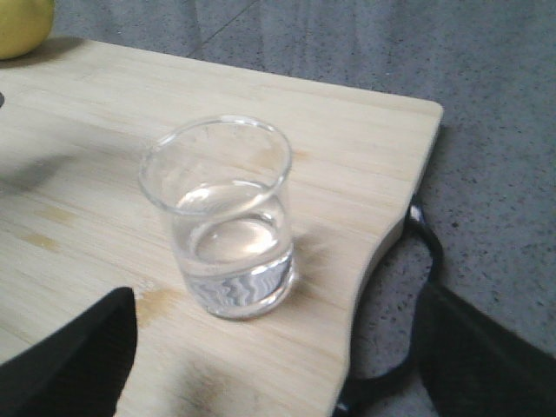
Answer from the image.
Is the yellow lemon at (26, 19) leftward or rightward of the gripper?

Hmm, left.

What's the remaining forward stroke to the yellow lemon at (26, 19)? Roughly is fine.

It's 24 cm.

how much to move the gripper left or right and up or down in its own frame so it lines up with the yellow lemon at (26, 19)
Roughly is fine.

The gripper should go 18 cm left and 8 cm up.

